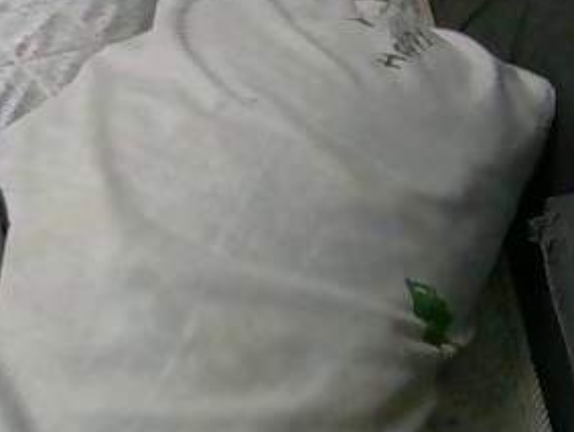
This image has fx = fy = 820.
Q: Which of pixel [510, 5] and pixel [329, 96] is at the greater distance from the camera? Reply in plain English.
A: Checking pixel [510, 5] against pixel [329, 96], the farther from the camera turns out to be pixel [510, 5].
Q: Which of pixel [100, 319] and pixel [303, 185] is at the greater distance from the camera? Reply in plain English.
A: Checking pixel [100, 319] against pixel [303, 185], the farther from the camera turns out to be pixel [303, 185].
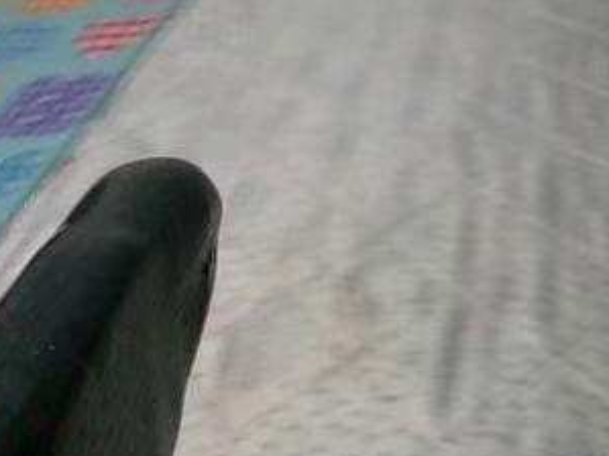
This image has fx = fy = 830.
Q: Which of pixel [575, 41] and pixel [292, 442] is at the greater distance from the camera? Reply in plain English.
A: Checking pixel [575, 41] against pixel [292, 442], the farther from the camera turns out to be pixel [575, 41].
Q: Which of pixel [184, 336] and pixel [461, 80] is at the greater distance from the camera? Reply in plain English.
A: Checking pixel [184, 336] against pixel [461, 80], the farther from the camera turns out to be pixel [461, 80].
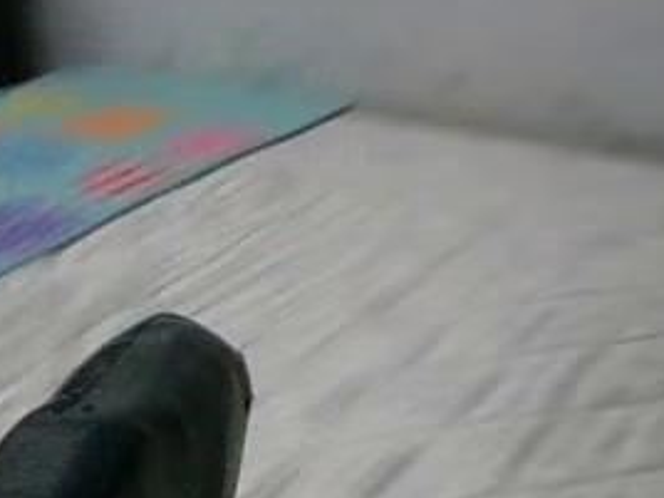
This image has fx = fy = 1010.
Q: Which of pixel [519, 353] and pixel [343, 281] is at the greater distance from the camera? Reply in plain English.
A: Checking pixel [519, 353] against pixel [343, 281], the farther from the camera turns out to be pixel [343, 281].
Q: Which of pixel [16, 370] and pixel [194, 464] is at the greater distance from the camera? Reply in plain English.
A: Checking pixel [16, 370] against pixel [194, 464], the farther from the camera turns out to be pixel [16, 370].
